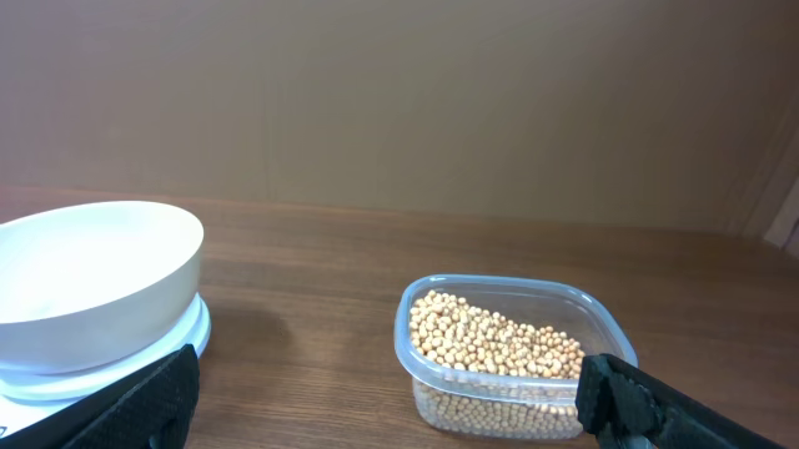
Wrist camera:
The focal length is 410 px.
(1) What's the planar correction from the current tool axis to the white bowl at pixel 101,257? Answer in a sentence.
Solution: To center the white bowl at pixel 101,257 on the tool axis, the gripper moves 26.6 cm left and 10.6 cm down.
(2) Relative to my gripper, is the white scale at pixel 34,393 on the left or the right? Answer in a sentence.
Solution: The answer is left.
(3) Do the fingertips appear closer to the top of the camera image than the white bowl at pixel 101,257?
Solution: No.
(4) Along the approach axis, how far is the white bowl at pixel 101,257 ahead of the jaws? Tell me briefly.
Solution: Around 24.2 cm to go.
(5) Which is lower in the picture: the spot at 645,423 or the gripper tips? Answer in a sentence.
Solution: In the picture, the spot at 645,423 appears lower than the gripper tips.
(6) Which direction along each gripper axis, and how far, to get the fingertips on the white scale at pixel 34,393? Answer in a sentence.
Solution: Go 23.3 cm left, 13.6 cm down and 11.6 cm forward.
